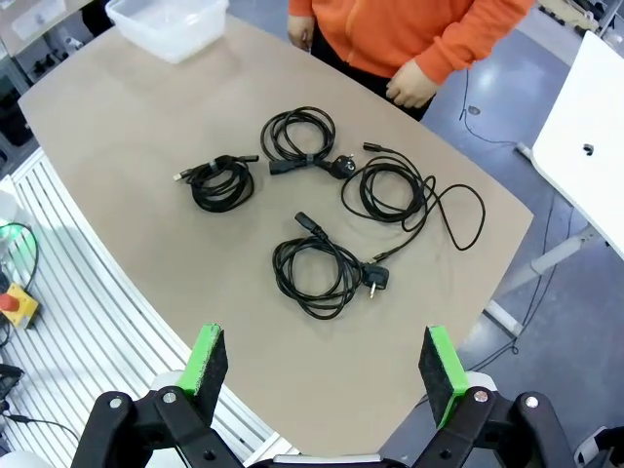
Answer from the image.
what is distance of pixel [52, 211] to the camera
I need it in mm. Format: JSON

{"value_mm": 736}

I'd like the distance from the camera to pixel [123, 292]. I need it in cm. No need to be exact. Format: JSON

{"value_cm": 67}

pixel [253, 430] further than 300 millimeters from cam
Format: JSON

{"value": true}

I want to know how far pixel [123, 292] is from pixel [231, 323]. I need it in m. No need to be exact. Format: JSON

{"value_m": 0.31}

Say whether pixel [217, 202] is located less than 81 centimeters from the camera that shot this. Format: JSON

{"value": true}

